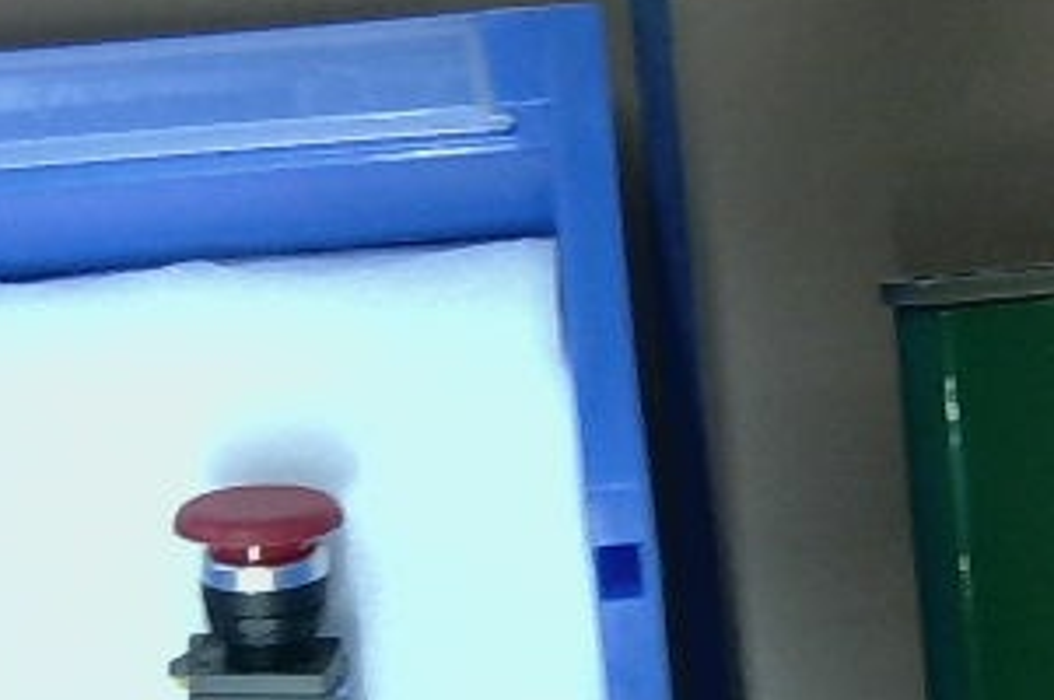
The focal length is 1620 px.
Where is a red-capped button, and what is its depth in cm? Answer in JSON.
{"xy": [274, 519], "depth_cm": 36.3}
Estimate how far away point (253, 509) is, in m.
0.370
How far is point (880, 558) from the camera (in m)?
0.433
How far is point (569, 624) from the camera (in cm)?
40.0
